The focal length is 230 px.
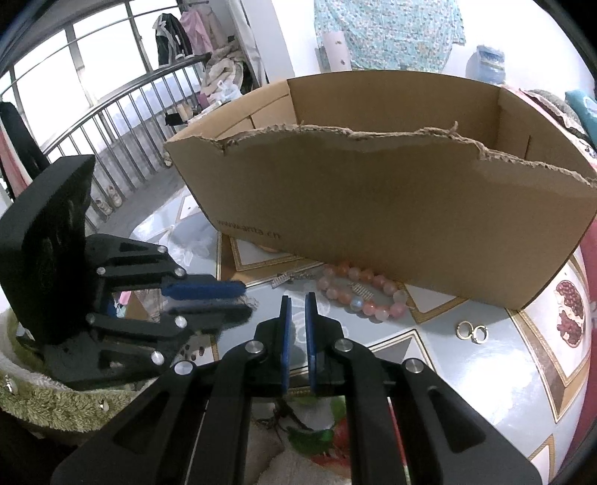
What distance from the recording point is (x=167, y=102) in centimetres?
187.5

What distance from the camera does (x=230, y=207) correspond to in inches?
7.24

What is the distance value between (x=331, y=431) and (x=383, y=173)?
5.57 inches

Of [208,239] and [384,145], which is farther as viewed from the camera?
[208,239]

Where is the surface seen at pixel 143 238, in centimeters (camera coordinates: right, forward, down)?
(-22.8, 28.8, -1.3)

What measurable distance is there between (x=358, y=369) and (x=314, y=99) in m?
0.327

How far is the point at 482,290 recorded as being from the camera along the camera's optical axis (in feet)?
0.365

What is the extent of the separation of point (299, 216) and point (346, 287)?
2.34 inches

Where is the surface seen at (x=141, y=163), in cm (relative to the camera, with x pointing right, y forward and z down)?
(-165.1, 192.0, -88.0)

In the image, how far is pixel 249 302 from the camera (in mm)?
174

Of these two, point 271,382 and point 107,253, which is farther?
point 107,253

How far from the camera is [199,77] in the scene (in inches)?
78.59

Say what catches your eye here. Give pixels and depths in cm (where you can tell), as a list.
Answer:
- patterned table (463,370): 9.7 cm
- torn cardboard box (392,208): 10.7 cm
- pink bead bracelet (363,293)

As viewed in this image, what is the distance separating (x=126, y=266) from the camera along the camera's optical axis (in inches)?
5.08

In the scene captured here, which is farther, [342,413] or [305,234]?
[305,234]

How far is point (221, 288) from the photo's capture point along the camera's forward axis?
152 millimetres

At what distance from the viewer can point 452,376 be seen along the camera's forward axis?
98 mm

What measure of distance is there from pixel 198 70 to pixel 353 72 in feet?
9.241
